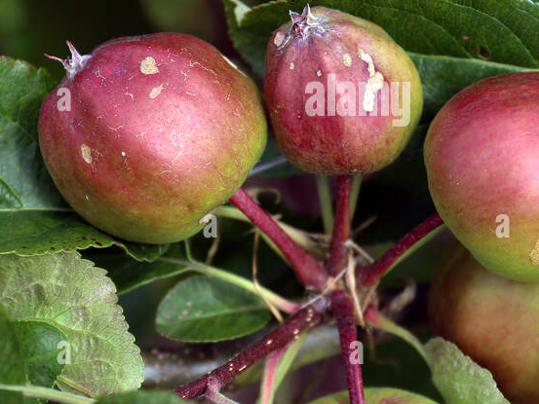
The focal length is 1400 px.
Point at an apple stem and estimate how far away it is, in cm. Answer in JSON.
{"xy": [257, 349], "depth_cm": 25.3}
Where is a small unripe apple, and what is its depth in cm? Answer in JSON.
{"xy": [151, 134], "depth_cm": 23.4}
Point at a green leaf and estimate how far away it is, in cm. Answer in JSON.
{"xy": [439, 34], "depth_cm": 25.9}
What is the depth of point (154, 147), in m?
0.234
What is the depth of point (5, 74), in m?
0.259
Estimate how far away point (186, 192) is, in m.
0.239
